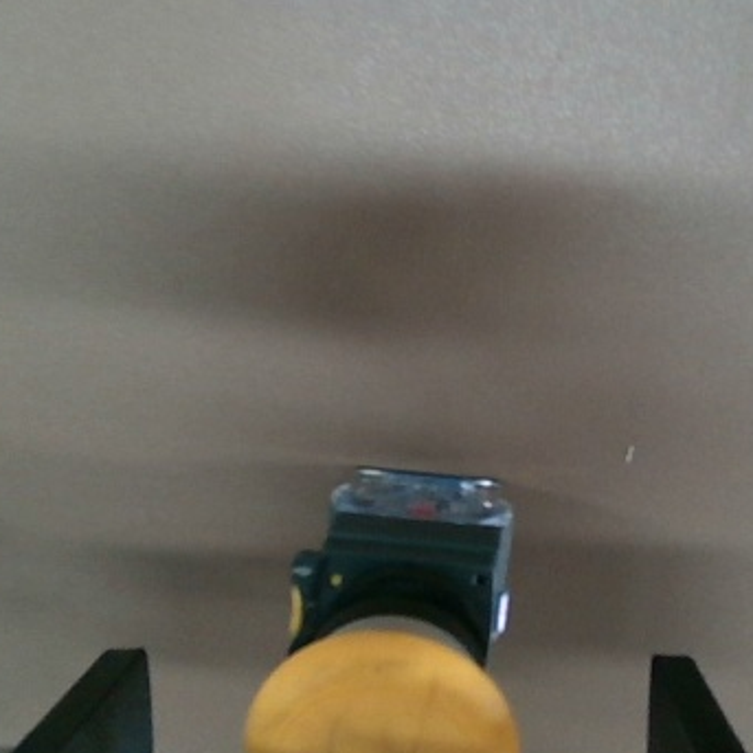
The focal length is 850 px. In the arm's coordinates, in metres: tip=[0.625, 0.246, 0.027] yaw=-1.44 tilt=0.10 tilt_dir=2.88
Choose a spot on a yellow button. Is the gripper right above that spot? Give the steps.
Yellow button: at (378, 732)
Going straight down, the gripper lands at: (408, 677)
Offset right in the image ~ 0.001 m
Offset up in the image ~ 0.022 m (measured parallel to the ground, though from here the point appears below the landing spot)
Image right, in the arm's axes = (cos(yaw), sin(yaw)) = (cos(-1.44), sin(-1.44)) = (0.130, -0.991)
Image up, in the arm's axes = (-sin(yaw), cos(yaw)) = (0.991, 0.130)
Move = offset right * image right + offset up * image up = 0.001 * (0.130, -0.991) + 0.022 * (0.991, 0.130) = (0.022, 0.002) m
New position = tip + move = (0.625, 0.246) + (0.022, 0.002) = (0.647, 0.248) m
Length of the move = sqrt(0.022**2 + 0.002**2) = 0.022 m
Lined up (within 0.02 m)? 0.022 >= 0.02, so no
